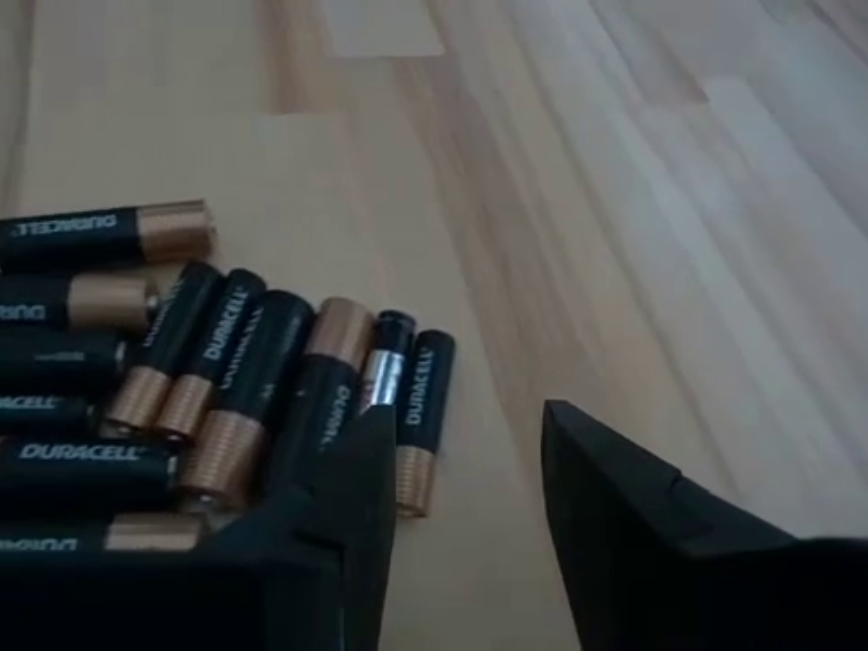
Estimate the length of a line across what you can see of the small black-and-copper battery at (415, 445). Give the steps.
True span ≈ 4.4 cm
Opposite edges: (404, 516), (434, 332)
Apparent span = √((434 − 404)² + (516 − 332)²) = 186 px
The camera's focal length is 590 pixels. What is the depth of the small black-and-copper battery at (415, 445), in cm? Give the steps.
Depth = focal length × true span ÷ apparent span = 590 × 4.4 ÷ 186 = 14.0 cm
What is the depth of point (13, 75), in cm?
17.7
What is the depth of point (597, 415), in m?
0.15
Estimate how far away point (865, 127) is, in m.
0.22
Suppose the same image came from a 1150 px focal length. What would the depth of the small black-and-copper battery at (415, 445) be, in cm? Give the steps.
Depth = focal length × true span ÷ apparent span = 1150 × 4.4 ÷ 186 = 27.2 cm
